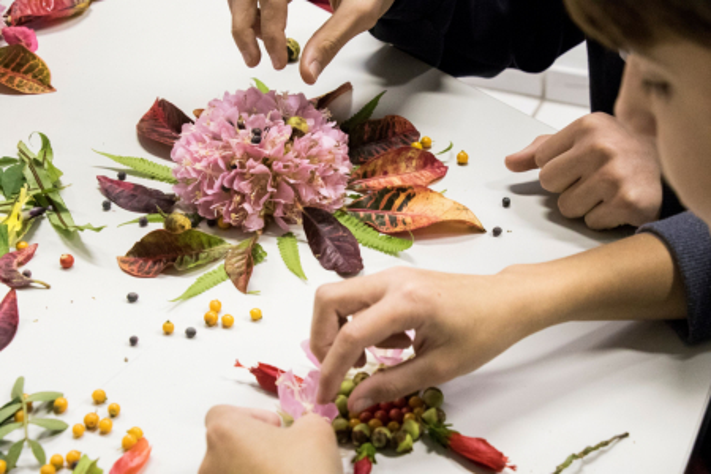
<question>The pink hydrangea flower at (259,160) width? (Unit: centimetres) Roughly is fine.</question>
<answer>around 15 cm</answer>
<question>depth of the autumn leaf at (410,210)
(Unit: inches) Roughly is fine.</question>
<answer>around 34 in</answer>
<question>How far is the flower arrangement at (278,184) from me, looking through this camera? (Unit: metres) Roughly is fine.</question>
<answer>around 0.84 m</answer>
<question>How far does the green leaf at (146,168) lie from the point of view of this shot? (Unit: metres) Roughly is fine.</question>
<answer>around 0.91 m</answer>
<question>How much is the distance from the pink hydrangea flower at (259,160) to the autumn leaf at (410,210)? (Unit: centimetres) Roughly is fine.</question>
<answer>around 14 cm</answer>
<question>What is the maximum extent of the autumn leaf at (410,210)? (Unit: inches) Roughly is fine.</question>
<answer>around 5 in</answer>
